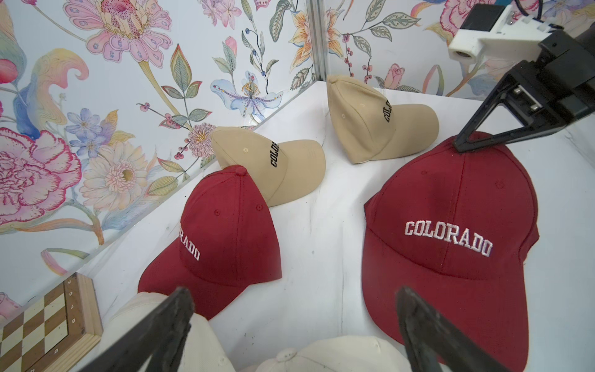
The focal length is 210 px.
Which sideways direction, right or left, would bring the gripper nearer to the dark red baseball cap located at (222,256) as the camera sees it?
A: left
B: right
A: left
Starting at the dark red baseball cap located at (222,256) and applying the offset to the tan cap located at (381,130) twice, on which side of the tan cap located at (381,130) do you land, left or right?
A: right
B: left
A: right
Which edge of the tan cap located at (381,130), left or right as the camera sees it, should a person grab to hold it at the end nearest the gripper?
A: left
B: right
A: left
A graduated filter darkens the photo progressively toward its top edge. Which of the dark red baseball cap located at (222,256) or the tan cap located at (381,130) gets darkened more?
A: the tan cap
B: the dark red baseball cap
A: the tan cap
